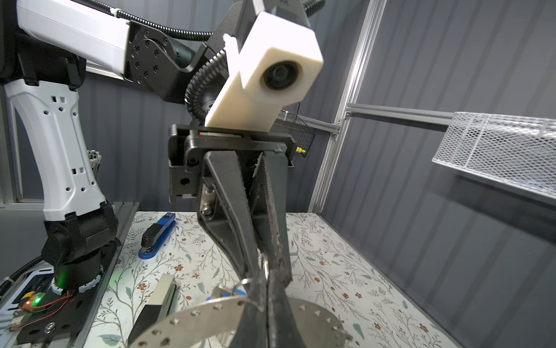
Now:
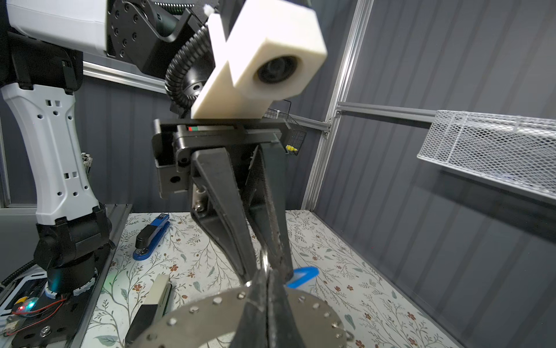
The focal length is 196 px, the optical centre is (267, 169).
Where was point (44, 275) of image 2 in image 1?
[51, 270]
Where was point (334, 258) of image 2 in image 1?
[342, 264]
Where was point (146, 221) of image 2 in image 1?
[152, 220]
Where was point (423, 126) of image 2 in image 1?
[438, 129]
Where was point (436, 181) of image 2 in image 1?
[452, 187]
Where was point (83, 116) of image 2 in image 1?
[93, 114]
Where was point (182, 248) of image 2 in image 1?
[187, 248]
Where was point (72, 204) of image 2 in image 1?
[80, 200]
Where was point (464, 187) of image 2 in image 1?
[483, 194]
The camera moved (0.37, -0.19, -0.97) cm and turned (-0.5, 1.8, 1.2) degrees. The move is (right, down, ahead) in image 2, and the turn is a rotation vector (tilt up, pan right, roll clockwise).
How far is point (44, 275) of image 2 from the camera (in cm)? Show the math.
Same point in image 1: (51, 270)
Lens distortion: small, but non-square pixels can throw off triangulation
Depth ~ 37.2 cm
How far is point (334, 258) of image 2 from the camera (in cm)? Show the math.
Same point in image 1: (342, 264)
Lens distortion: small
Without the rotation = (342, 264) rotated by (0.5, -1.8, -1.2) degrees = (337, 259)
Shift in x = 337 - 334 = 3 px, too small to triangulate
Depth ~ 62.9 cm
